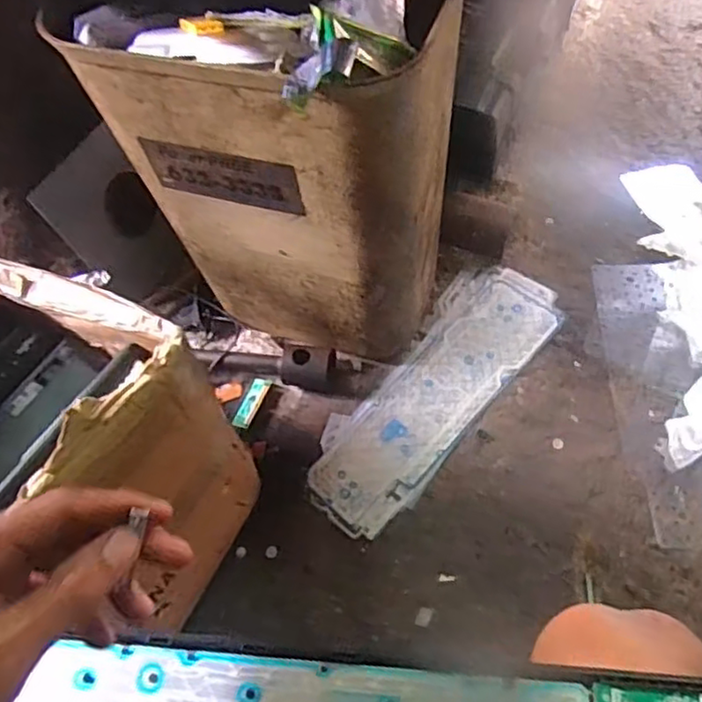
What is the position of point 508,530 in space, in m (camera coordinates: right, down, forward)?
(0.199, 0.224, 0.820)

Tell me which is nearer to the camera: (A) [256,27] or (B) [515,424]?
(A) [256,27]

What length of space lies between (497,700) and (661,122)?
112.1cm

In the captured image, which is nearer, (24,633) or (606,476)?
(24,633)

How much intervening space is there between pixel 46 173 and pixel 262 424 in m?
0.44

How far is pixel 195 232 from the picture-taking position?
2.623 ft

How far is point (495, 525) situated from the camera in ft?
2.71

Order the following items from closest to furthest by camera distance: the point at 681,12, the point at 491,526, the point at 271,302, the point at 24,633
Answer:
1. the point at 24,633
2. the point at 491,526
3. the point at 271,302
4. the point at 681,12

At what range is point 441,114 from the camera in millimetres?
678

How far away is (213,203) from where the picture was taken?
743mm

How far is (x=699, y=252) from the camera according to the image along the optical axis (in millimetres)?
977

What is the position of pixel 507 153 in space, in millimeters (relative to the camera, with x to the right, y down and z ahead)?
(276, -348, 1105)

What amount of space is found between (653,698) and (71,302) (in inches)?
22.39

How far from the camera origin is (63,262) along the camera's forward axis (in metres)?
0.99

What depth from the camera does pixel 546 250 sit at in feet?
3.38

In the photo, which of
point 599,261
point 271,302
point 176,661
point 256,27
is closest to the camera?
point 176,661

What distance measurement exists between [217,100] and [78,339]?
0.29 metres

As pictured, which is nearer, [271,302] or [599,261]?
[271,302]

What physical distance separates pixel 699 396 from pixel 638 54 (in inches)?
30.46

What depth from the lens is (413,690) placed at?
0.34 meters

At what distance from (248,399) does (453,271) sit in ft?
1.21

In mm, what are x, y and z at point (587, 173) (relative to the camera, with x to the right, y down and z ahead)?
(416, -312, 1098)

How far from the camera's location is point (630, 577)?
0.77 metres
